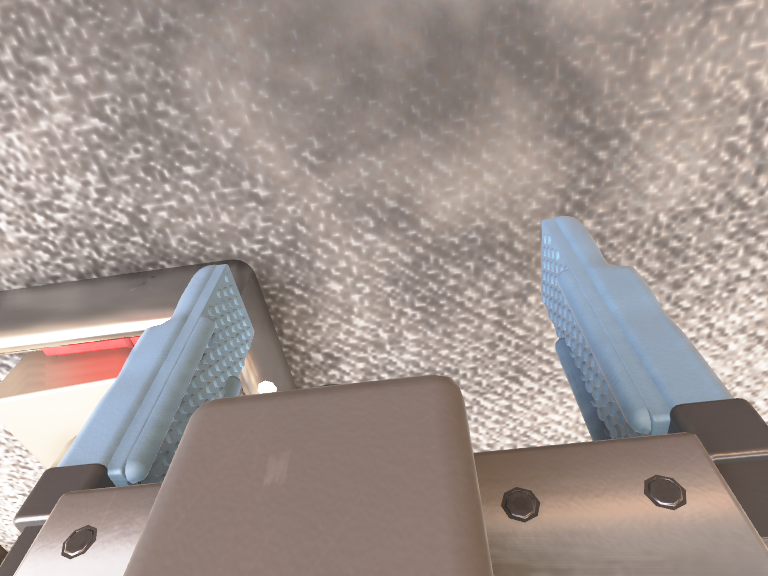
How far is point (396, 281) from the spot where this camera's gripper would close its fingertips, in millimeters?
106

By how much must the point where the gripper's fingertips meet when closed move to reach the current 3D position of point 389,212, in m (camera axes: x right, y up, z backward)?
(0.002, 0.034, -0.083)

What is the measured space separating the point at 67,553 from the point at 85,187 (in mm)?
210

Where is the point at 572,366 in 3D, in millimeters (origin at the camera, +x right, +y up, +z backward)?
(48, -20, -127)

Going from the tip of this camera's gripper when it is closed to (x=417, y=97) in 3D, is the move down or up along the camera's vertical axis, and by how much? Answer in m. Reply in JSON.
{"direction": "up", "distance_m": 0.077}

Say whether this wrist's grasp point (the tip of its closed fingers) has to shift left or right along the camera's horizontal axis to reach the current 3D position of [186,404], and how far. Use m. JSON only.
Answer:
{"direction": "left", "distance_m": 0.048}

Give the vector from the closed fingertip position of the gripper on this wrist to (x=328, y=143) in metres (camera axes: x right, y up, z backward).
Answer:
(-0.026, 0.061, -0.064)

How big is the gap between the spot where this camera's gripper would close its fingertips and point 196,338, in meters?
0.060

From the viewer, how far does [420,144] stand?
222mm

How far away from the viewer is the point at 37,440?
271 mm

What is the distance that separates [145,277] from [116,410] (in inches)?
6.55

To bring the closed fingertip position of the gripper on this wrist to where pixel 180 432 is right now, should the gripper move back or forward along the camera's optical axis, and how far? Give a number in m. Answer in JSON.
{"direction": "back", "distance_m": 0.044}

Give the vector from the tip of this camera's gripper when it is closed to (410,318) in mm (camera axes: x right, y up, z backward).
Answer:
(14, -19, -119)

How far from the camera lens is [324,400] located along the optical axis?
55mm

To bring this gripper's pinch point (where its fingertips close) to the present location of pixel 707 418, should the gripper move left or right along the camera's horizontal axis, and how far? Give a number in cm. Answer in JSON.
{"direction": "right", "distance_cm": 5.0}

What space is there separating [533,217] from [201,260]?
0.549 ft

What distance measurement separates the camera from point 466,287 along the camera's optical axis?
266mm

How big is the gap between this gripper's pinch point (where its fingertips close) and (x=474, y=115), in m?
0.099

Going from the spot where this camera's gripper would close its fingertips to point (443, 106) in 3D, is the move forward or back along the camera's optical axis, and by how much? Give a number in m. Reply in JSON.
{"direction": "forward", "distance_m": 0.055}

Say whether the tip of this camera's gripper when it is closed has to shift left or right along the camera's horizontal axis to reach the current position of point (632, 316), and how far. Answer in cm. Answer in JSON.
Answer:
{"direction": "right", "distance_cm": 5.0}
